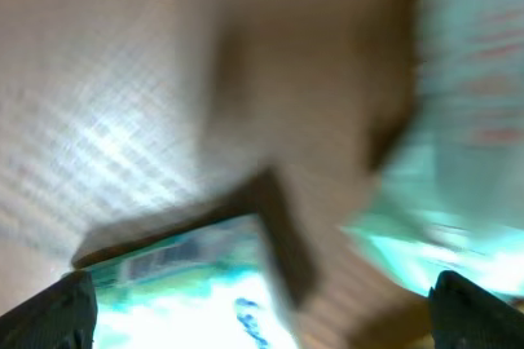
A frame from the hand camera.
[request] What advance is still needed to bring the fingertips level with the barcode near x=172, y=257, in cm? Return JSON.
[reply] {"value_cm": 3.6}
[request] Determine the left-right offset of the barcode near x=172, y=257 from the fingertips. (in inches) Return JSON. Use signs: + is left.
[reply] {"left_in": 1.1}
